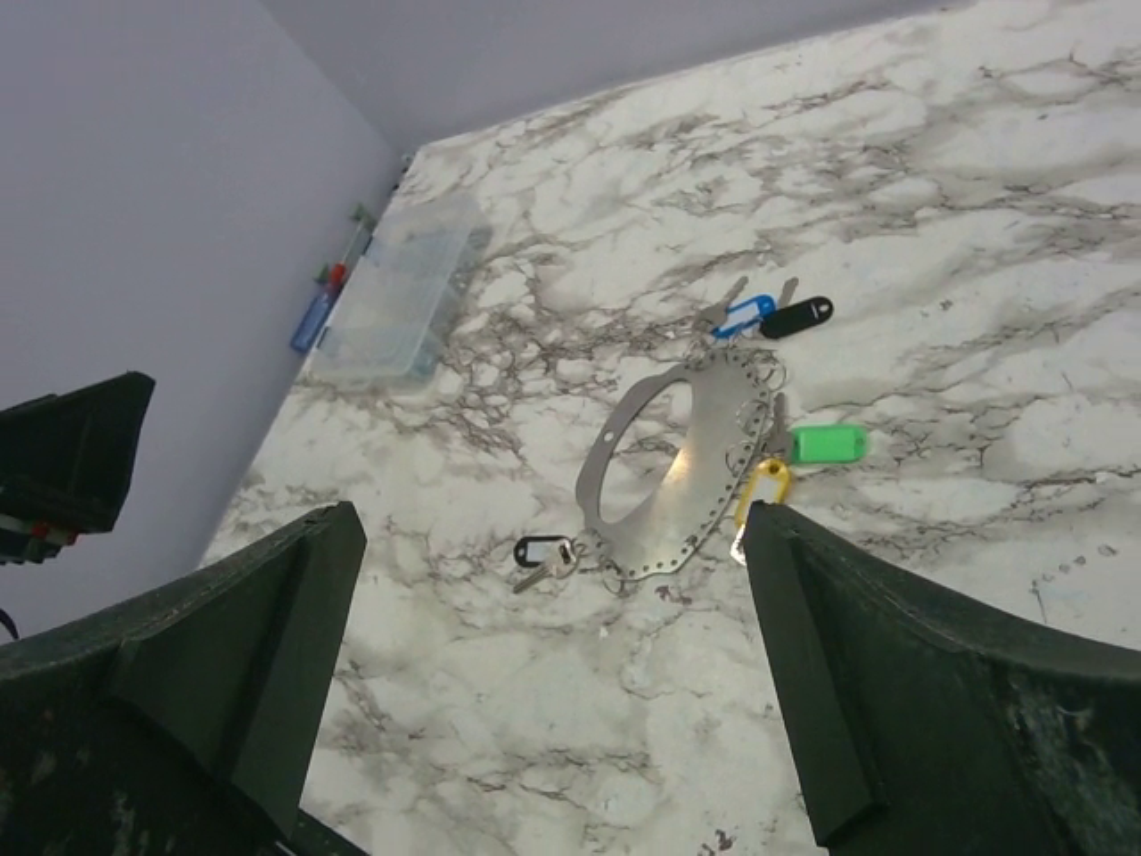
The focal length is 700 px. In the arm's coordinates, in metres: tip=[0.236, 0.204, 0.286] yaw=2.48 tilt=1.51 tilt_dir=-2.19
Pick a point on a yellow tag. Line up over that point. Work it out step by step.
Yellow tag: pixel (771, 480)
Where the gripper would land: (855, 752)
Error right in the image ≈ -0.012 m
Error up in the image ≈ 0.152 m
Image right, in the arm's axes = (cos(yaw), sin(yaw)) = (cos(2.48), sin(2.48)) = (-0.789, 0.614)
Image up, in the arm's axes = (-sin(yaw), cos(yaw)) = (-0.614, -0.789)
Move = error right × image right + error up × image up = -0.012 × (-0.789, 0.614) + 0.152 × (-0.614, -0.789) = (-0.084, -0.127) m
Goal = tip + move = (0.236, 0.204) + (-0.084, -0.127) = (0.152, 0.077) m
Distance to move = √((-0.084)² + (-0.127)²) = 0.152 m
Lined up already (within 0.02 m)? 0.152 ≥ 0.02, so no
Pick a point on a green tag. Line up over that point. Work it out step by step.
Green tag: pixel (817, 444)
Where the gripper would land: (855, 752)
Error right in the image ≈ 0.020 m, after correcting for the viewing angle (in raw pixels, the point is left of the landing spot)
Error up in the image ≈ 0.165 m
Image right, in the arm's axes = (cos(yaw), sin(yaw)) = (cos(2.48), sin(2.48)) = (-0.789, 0.614)
Image up, in the arm's axes = (-sin(yaw), cos(yaw)) = (-0.614, -0.789)
Move = error right × image right + error up × image up = 0.020 × (-0.789, 0.614) + 0.165 × (-0.614, -0.789) = (-0.117, -0.118) m
Goal = tip + move = (0.236, 0.204) + (-0.117, -0.118) = (0.119, 0.086) m
Distance to move = √((-0.117)² + (-0.118)²) = 0.166 m
Lined up already (within 0.02 m)? 0.166 ≥ 0.02, so no
